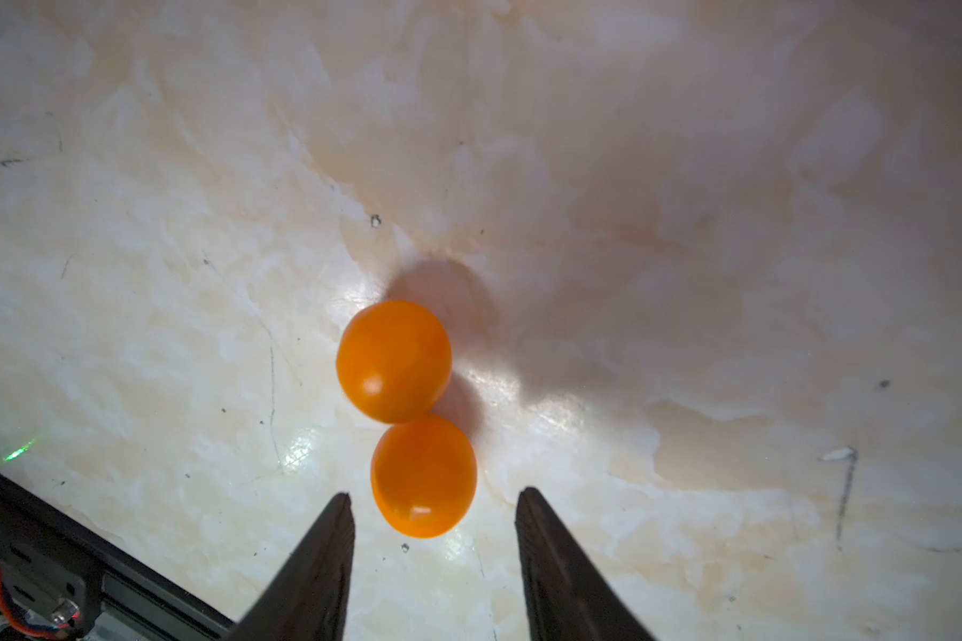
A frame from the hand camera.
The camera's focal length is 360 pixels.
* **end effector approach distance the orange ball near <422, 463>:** 0.4 inches
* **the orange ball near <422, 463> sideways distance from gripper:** 0.1 inches left
